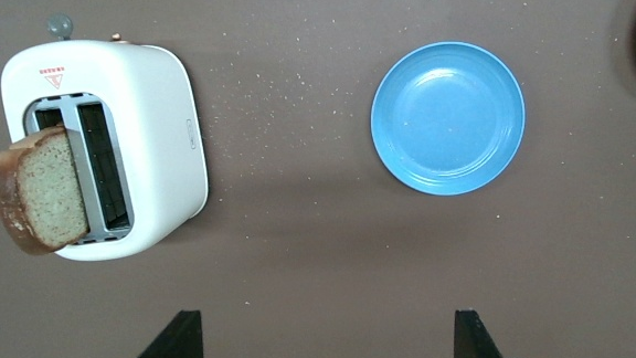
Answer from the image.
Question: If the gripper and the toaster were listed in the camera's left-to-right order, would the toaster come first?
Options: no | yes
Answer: yes

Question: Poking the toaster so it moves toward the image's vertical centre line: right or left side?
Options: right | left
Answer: left

